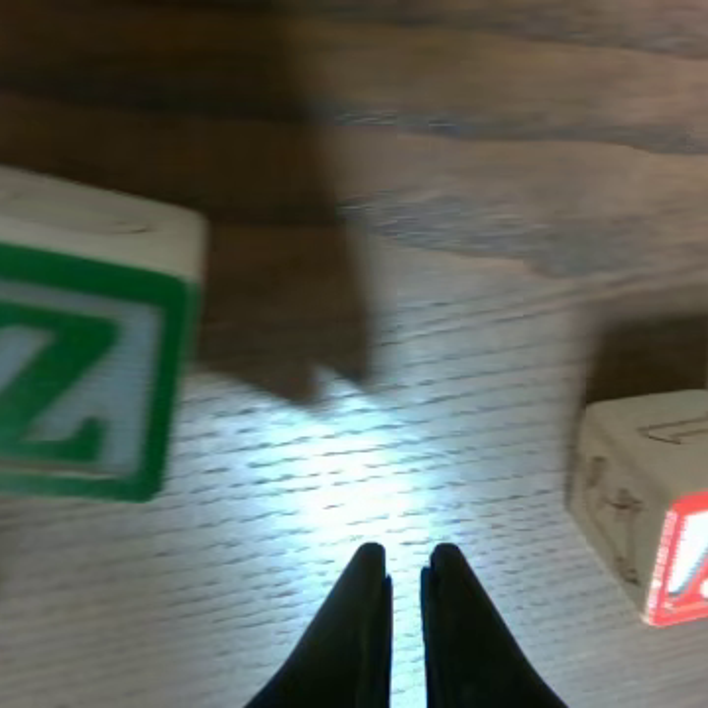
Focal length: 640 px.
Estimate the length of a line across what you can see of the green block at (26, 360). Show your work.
True size ≈ 3.9 cm
Endpoints: (19, 489), (38, 175)
Size in the image = √((38 - 19)² + (489 - 175)²) = 315 px
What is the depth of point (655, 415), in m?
0.12
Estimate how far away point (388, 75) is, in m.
0.09
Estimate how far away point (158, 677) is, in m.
0.13
